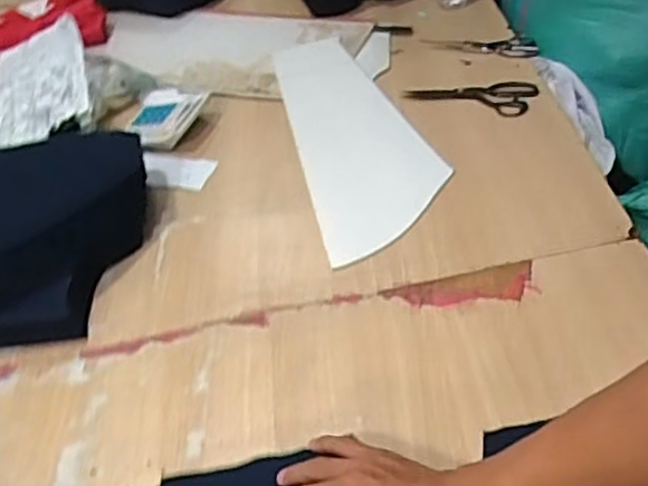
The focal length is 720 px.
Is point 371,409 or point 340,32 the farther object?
point 340,32

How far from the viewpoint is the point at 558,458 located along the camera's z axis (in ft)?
1.59

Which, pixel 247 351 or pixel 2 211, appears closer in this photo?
pixel 247 351

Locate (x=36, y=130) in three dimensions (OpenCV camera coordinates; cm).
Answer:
(-45.7, -18.7, 122.6)

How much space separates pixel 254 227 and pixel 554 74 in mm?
608

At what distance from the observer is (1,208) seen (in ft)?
3.25

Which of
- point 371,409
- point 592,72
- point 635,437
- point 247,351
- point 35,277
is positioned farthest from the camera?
point 592,72

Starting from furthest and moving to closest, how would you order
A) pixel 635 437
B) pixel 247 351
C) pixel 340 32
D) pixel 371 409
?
pixel 340 32 > pixel 247 351 > pixel 371 409 > pixel 635 437

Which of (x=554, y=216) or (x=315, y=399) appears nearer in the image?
(x=315, y=399)

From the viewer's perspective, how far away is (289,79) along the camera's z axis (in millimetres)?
1307

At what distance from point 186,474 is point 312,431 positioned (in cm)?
12.7

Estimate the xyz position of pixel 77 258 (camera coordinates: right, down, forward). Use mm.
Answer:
(-305, 16, 968)

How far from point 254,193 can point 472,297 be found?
0.38 m

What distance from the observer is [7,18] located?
150.6 cm

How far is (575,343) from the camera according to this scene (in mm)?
768

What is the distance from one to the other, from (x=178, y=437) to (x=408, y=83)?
0.68 m

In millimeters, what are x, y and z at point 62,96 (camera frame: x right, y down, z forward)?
(-427, -247, 1245)

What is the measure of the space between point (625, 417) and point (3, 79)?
122.7 centimetres

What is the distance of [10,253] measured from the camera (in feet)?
3.12

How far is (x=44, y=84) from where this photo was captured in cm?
127.8

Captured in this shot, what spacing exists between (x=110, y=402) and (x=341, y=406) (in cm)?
25.5

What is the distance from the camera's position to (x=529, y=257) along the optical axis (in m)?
0.86

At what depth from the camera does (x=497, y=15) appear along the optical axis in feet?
4.24
